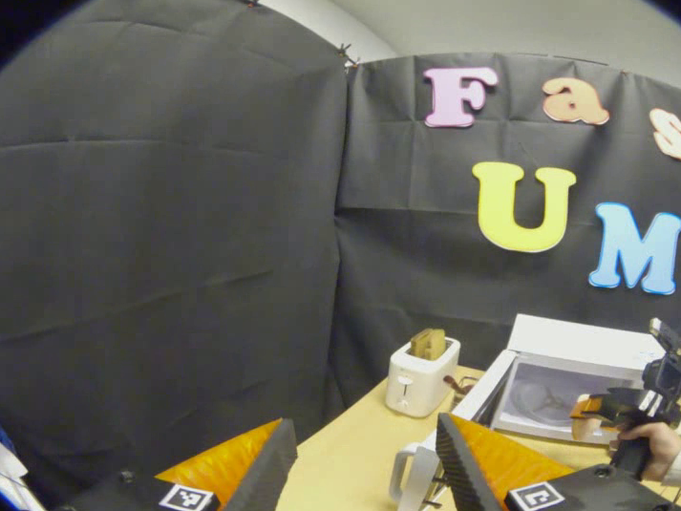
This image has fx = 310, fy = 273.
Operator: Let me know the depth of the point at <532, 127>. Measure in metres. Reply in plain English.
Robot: The point at <532, 127> lies at roughly 0.890 metres from the camera.
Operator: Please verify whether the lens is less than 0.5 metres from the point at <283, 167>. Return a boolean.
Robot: false
